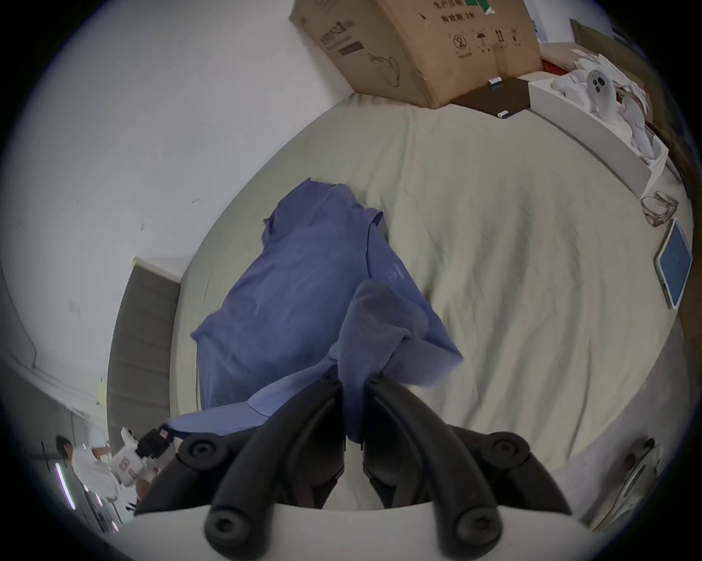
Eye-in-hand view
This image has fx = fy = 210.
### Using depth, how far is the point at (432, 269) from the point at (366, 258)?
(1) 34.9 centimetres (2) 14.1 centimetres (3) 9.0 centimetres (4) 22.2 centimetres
(3)

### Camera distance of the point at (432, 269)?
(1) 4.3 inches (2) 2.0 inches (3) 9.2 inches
(3)

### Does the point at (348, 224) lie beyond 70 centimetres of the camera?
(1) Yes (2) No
(2)

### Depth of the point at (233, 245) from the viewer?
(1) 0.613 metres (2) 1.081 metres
(1)

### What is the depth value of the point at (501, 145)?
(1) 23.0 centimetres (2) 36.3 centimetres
(1)

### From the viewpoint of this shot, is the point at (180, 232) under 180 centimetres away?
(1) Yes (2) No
(1)

